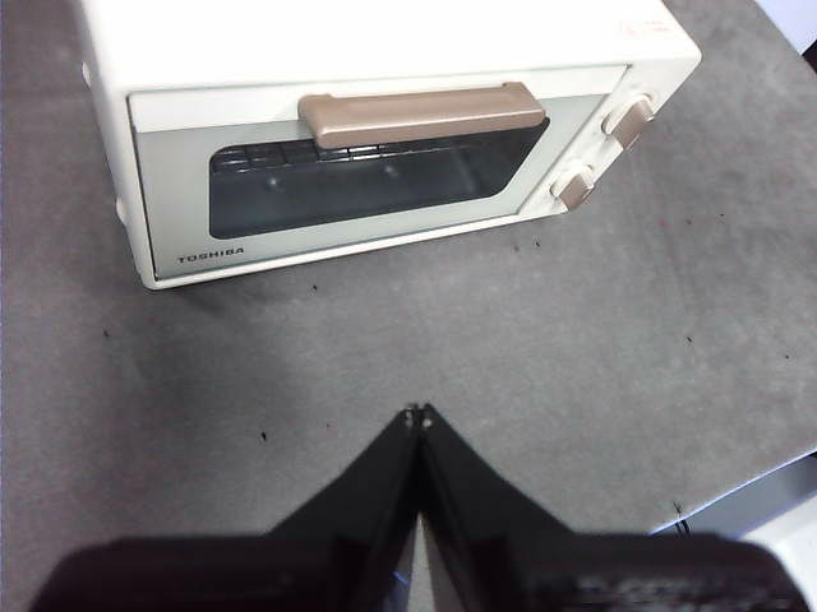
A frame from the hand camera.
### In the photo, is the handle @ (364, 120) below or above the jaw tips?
above

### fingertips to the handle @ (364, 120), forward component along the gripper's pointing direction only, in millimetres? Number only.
179

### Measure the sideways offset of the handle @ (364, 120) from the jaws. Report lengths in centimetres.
left by 2.6

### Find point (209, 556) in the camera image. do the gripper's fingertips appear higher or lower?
higher

